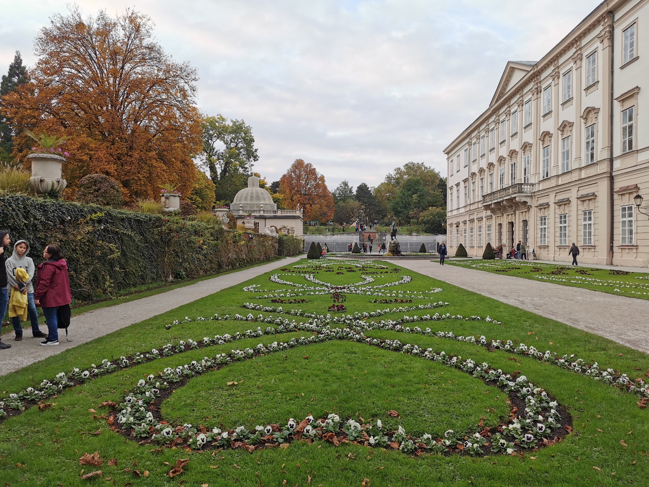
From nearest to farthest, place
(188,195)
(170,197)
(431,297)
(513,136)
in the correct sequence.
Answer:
(431,297), (170,197), (188,195), (513,136)

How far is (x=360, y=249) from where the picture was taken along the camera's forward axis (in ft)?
194

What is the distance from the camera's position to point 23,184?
9.90 metres

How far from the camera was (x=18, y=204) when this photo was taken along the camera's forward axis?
27.2 feet

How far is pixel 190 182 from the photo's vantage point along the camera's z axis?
86.5 feet

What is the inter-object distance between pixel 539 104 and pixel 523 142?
3457mm

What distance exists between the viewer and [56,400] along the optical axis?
408 centimetres

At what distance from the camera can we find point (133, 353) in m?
5.70

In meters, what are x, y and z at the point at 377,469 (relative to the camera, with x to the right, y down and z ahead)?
(0.39, 1.66, 2.92)

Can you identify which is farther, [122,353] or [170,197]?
[170,197]

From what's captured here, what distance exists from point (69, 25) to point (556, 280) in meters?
27.1

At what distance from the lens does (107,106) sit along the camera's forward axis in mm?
22000

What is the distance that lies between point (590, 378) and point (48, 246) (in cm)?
761

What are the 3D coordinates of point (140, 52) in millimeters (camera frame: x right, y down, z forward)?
(-10743, -11131, 23203)

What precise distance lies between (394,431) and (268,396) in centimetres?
138

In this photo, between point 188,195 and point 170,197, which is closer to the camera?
point 170,197

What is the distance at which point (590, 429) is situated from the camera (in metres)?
3.47

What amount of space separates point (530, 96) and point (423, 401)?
37.1 meters

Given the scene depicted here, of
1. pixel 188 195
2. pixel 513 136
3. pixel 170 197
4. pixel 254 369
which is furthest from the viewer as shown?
pixel 513 136

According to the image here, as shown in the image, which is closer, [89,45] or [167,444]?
[167,444]

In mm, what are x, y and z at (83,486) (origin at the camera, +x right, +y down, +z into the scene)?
(-1645, 1660, 2717)

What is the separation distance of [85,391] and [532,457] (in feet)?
14.5

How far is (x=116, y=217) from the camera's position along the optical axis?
39.7ft
